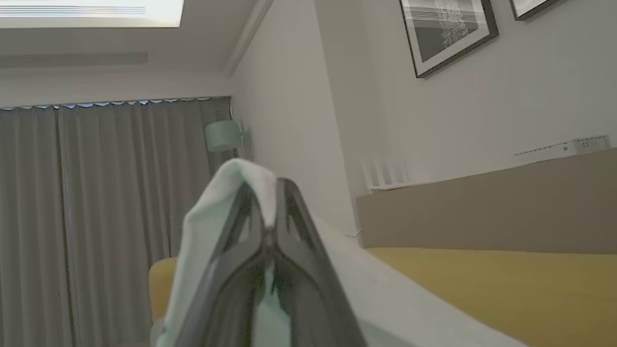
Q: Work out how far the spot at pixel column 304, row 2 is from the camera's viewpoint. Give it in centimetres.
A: 214.2 cm
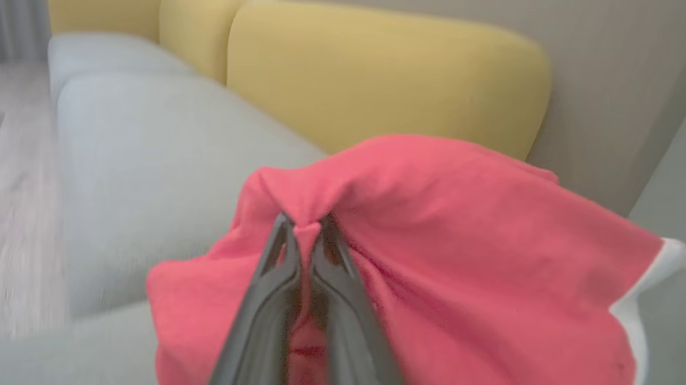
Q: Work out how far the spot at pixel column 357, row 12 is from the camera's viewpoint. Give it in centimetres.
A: 92.0 cm
